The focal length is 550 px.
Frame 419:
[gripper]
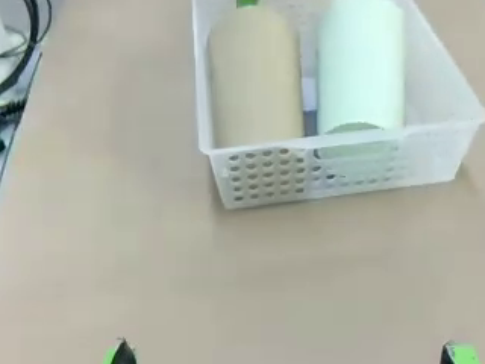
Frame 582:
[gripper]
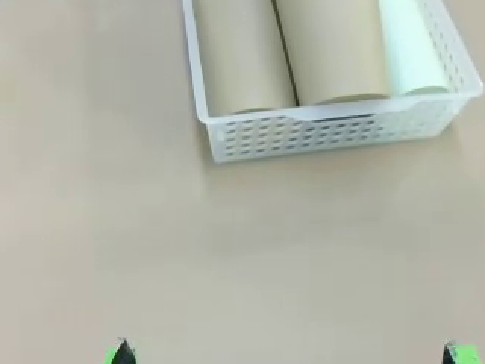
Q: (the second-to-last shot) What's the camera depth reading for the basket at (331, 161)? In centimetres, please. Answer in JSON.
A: {"estimate_cm": 39.4}
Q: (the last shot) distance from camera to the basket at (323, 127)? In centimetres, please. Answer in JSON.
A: {"estimate_cm": 39.2}
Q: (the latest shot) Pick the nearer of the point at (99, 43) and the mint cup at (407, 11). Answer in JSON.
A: {"estimate": "mint cup at (407, 11)"}
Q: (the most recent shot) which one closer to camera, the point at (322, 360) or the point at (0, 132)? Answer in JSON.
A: {"estimate": "point at (322, 360)"}
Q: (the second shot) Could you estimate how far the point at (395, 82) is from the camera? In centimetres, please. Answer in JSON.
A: {"estimate_cm": 38.4}
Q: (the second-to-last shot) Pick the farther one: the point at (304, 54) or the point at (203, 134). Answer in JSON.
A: {"estimate": "point at (304, 54)"}
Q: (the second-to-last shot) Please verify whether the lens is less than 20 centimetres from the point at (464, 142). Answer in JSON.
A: {"estimate": false}
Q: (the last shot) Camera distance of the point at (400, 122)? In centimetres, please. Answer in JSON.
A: {"estimate_cm": 40.6}
